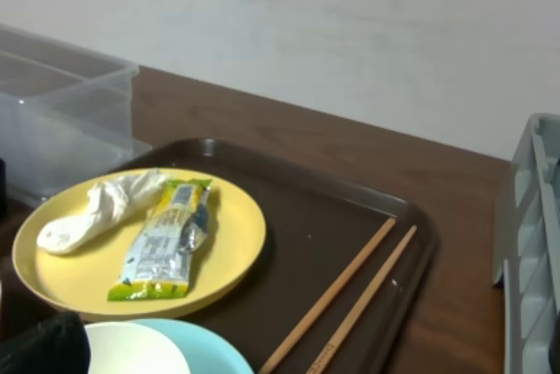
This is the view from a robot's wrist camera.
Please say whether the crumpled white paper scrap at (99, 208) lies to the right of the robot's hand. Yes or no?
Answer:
No.
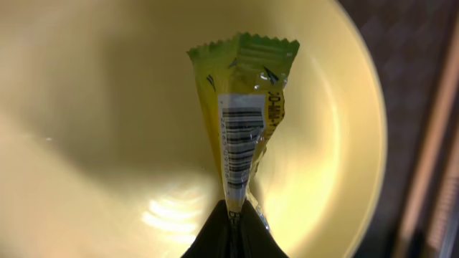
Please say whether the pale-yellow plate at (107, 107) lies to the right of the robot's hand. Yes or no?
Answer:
No.
